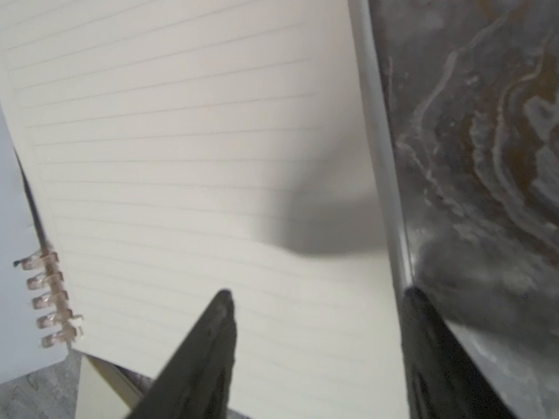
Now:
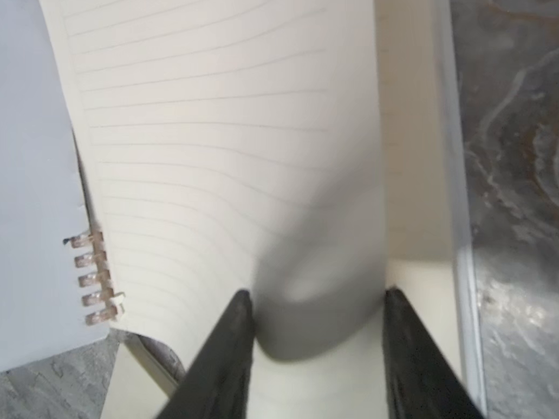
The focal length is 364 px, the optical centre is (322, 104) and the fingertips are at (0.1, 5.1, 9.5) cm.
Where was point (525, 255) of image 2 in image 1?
[468, 256]
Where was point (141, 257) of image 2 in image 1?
[98, 279]
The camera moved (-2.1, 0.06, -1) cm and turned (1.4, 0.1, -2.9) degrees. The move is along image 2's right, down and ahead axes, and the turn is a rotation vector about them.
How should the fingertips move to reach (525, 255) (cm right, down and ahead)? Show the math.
Match in image 1: (468, 256)
Lens distortion: small
With the camera's turn undone = (468, 256) rotated by (-1.4, -0.1, 2.9) degrees = (461, 274)
Shift in x = 461 - 525 = -64 px
Pixels from centre = 461 - 322 = 139 px
Depth = (focal length · move right - pixels from centre · move ahead) / shift = (364 · (-2.1) - 139 · (-1)) / (-64) = (-764.4 - (-139)) / (-64) = -625.4 / (-64) = 9.8 cm
Right of the camera ≈ 5.5 cm
Down from the camera ≈ 3.8 cm
From the fingertips = (right, down, depth) - fingertips = (5.5, 3.8, 9.8) - (0.1, 5.1, 9.5) = (5.4, -1.3, 0.3) cm
Between the fingers? no
